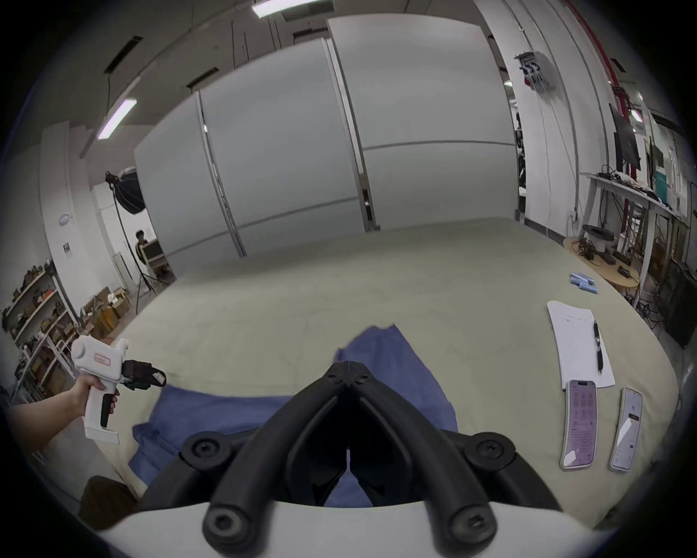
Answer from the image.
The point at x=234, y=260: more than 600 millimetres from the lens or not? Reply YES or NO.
YES
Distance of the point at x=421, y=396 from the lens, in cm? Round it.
The depth is 26 centimetres.
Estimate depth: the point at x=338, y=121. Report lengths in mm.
Close to 1030 millimetres.
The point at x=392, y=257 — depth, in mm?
Maybe 684 millimetres.
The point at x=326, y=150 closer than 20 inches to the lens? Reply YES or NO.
NO
